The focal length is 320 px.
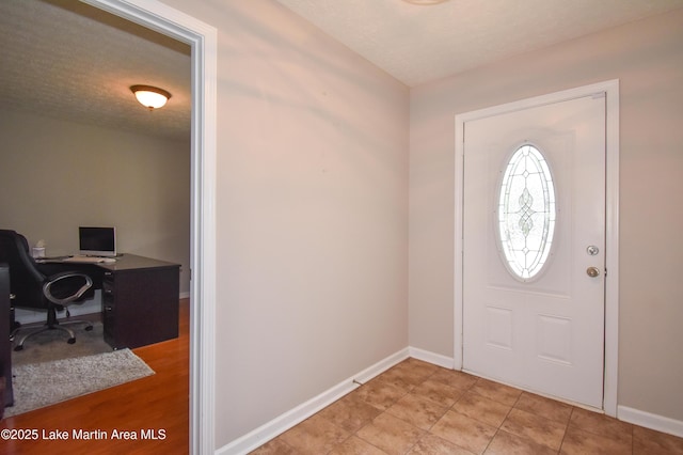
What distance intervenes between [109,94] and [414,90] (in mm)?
3309

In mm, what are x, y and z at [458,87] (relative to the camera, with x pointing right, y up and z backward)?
(1050, 1261, -2883)

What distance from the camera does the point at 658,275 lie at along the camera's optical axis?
2045mm

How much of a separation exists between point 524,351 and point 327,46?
2.77 meters

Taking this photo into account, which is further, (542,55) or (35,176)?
(35,176)

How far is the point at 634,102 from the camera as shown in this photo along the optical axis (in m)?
2.13

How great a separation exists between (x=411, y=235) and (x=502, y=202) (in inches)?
34.7

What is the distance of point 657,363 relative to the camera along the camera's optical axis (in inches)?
80.3

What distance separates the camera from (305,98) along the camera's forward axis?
85.2 inches

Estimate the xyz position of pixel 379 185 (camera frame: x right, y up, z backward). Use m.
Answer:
(0.33, 0.37, -2.83)

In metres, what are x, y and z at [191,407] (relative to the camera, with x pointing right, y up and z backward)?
(-0.77, -0.92, -1.64)

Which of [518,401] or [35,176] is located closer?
[518,401]

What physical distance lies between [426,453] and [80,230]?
5.05 m

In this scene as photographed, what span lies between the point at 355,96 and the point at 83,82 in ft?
9.24

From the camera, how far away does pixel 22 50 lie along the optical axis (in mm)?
2619

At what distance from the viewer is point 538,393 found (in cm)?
245

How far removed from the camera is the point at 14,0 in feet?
6.58

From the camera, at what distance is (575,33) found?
2256 millimetres

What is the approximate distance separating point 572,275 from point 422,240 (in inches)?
47.5

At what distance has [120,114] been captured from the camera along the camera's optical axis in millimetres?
4234

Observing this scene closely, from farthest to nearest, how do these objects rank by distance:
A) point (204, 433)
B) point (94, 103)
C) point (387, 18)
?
point (94, 103) > point (387, 18) > point (204, 433)

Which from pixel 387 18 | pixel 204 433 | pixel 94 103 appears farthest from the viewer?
pixel 94 103

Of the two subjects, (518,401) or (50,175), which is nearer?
(518,401)
